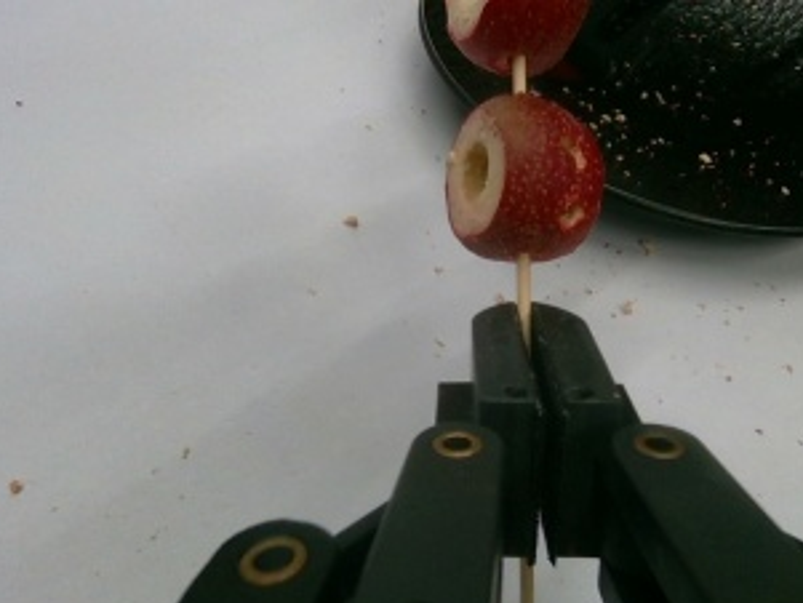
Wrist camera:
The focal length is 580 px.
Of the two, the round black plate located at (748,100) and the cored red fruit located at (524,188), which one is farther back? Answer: round black plate
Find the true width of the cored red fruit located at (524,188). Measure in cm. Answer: 2.7
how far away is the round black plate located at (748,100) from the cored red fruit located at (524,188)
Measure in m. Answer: 0.199
